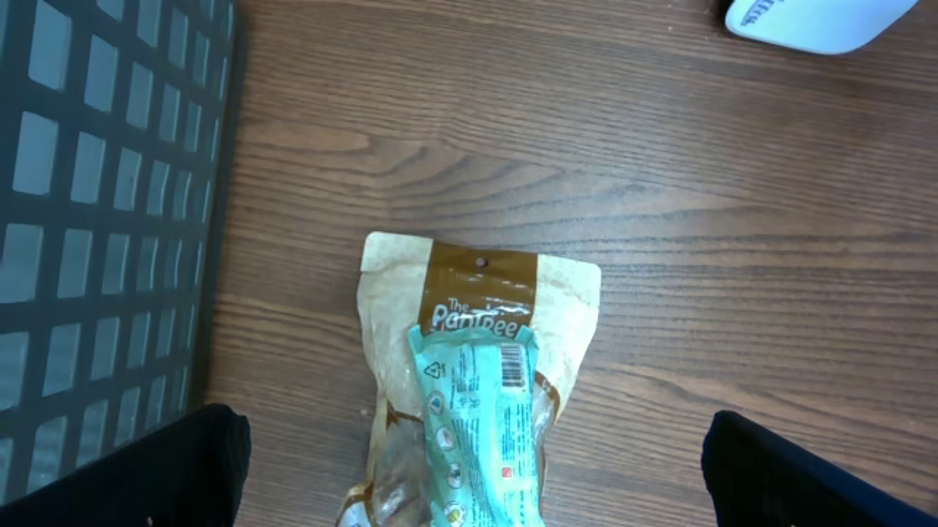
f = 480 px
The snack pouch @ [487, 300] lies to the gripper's right.
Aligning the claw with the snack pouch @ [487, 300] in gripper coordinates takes 1.1cm right and 7.6cm down.
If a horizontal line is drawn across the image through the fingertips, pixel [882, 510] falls below it.
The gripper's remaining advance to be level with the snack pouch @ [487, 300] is 18.1cm.
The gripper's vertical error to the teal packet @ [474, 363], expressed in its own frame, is 9.5cm down.
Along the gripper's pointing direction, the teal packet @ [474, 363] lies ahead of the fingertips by 14.4cm.
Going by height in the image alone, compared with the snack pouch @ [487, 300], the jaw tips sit lower.
